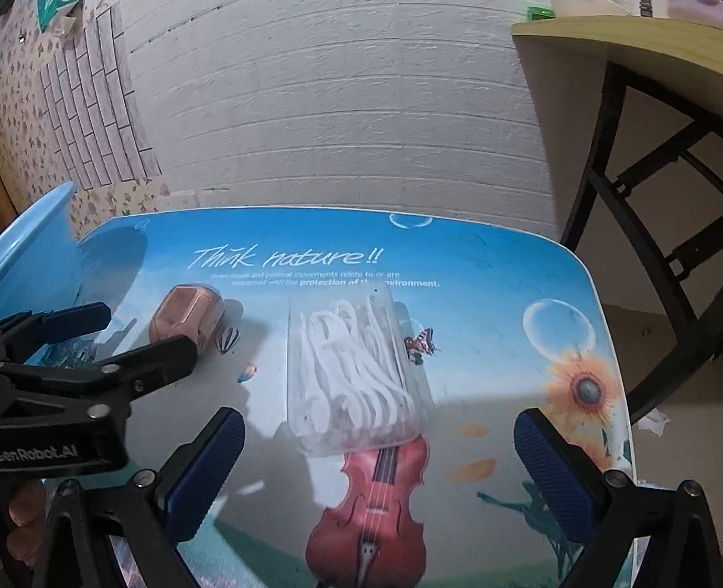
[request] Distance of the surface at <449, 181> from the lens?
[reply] It's 656 millimeters away.
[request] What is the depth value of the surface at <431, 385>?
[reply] It's 147 millimeters away.
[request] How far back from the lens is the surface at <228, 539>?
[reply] 97 millimeters.
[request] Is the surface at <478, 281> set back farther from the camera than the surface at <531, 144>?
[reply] no
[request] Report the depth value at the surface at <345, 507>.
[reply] Roughly 108 millimeters from the viewpoint.
